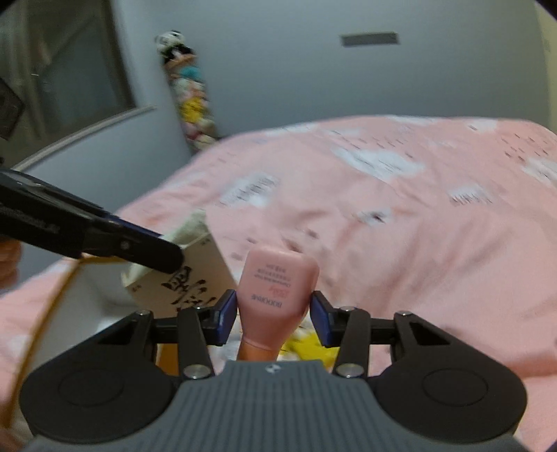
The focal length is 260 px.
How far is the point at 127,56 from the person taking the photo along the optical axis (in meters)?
1.39

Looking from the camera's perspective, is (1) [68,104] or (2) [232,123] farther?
(2) [232,123]

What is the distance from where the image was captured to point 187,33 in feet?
5.34

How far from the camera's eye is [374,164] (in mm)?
618

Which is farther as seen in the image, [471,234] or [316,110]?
[316,110]

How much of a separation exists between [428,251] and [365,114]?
178.0 centimetres

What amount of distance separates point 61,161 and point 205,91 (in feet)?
4.26

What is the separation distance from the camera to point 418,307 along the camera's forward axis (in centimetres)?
20.5

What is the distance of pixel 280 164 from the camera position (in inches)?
23.92

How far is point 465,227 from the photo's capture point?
0.734ft

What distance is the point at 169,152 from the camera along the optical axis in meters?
1.89

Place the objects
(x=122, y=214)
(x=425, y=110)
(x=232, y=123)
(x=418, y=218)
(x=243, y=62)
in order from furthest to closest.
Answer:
(x=232, y=123), (x=243, y=62), (x=425, y=110), (x=122, y=214), (x=418, y=218)

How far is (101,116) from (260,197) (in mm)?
1591

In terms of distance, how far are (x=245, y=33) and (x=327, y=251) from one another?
1983 millimetres

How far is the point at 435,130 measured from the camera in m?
0.77

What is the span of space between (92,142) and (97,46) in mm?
839

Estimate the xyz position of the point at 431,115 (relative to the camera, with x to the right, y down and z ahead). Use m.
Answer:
(1.150, -0.877, 1.539)

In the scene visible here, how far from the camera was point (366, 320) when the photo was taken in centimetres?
8.8

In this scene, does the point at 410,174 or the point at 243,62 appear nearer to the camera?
the point at 410,174

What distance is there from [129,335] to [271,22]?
2119 millimetres

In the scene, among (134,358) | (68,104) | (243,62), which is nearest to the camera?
(134,358)

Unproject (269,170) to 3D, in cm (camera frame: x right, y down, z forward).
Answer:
(-1.2, -14.9, 61.0)

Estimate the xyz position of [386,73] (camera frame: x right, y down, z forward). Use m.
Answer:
(0.792, -1.138, 1.481)
